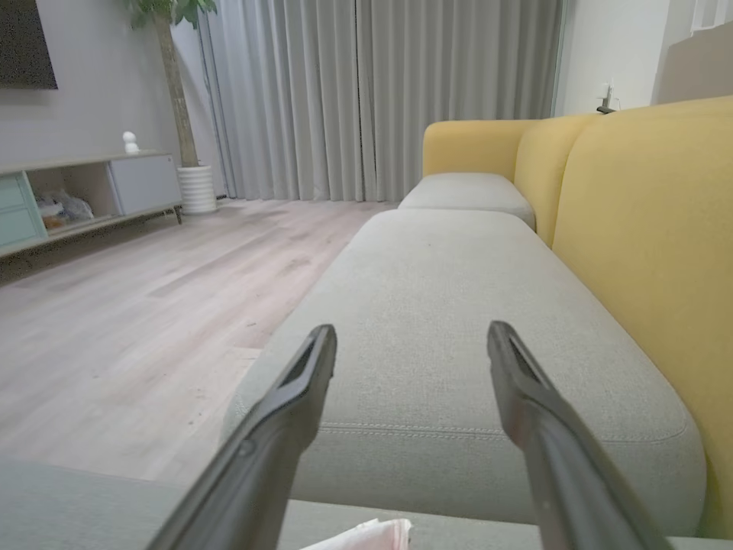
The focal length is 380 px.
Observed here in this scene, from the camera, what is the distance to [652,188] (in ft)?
1.923

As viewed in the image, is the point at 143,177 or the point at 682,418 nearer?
the point at 682,418

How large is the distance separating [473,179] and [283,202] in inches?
78.31

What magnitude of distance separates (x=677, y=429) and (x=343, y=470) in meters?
0.359

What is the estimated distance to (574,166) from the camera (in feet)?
3.558

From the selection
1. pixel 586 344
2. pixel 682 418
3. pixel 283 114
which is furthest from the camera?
pixel 283 114

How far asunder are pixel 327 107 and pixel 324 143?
11.44 inches

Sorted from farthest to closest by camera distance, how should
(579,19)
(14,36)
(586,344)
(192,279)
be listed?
(579,19) → (14,36) → (192,279) → (586,344)

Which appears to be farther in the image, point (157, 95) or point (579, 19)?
point (157, 95)

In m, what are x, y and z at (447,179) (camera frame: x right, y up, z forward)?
(0.458, 0.535, 2.123)

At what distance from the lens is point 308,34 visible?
323.8 cm

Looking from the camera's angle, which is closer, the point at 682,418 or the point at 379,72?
the point at 682,418

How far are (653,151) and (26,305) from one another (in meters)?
2.120

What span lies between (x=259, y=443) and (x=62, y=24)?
3.196m

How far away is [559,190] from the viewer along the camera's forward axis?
4.162 ft

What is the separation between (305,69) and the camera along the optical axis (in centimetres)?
333.5

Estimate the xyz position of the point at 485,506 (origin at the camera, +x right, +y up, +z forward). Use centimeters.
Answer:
(11.9, -23.4, 35.1)

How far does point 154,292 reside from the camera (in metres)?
1.657

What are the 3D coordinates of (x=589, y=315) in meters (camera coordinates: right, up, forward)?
(0.344, -0.061, 0.545)

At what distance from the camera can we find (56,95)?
2.329m

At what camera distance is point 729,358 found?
358mm

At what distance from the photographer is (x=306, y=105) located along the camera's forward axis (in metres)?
3.426

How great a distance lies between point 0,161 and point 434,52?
283.5 cm
